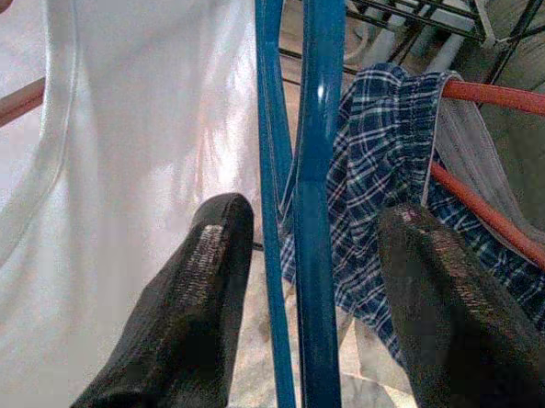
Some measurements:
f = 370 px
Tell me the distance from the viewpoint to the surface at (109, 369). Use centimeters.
5.9
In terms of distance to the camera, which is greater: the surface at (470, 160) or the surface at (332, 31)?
surface at (470, 160)
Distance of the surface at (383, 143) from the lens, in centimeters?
23.4
